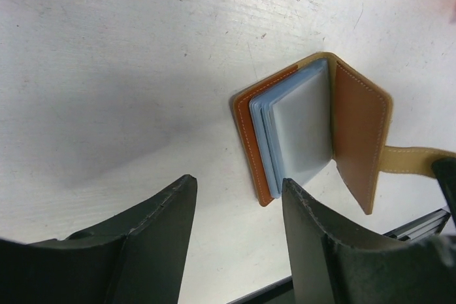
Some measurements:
- the card holder @ <361, 102> horizontal side vs hand: right
- depth to the card holder @ <361, 102>: 0.180 metres
